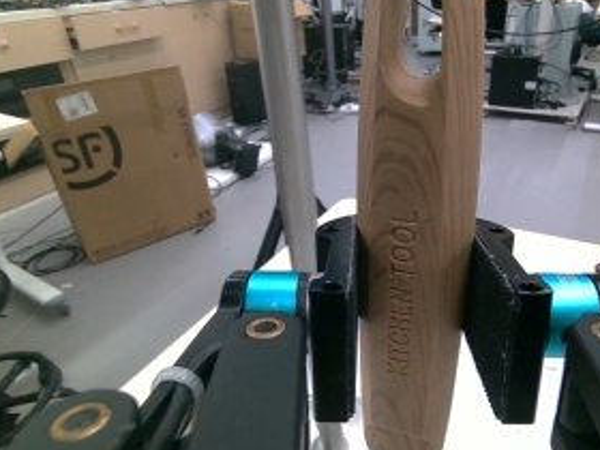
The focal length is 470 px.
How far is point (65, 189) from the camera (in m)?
1.639
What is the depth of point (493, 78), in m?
3.105
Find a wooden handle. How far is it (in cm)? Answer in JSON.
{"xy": [418, 127], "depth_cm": 8.3}
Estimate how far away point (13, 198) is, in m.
2.236
